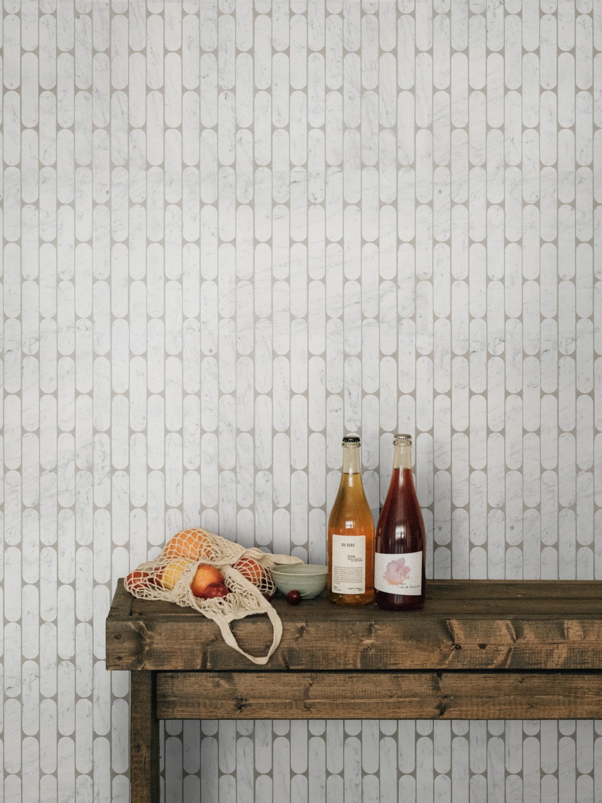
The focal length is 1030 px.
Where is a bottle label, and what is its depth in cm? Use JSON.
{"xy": [348, 564], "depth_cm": 173.7}
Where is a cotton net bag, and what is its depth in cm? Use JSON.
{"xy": [238, 583], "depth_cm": 173.5}
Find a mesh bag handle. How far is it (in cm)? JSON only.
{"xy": [230, 634], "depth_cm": 164.7}
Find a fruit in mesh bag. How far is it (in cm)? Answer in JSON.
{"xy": [189, 545], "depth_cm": 181.9}
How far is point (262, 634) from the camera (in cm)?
165.8
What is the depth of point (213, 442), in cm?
195.5
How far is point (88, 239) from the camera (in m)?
1.941
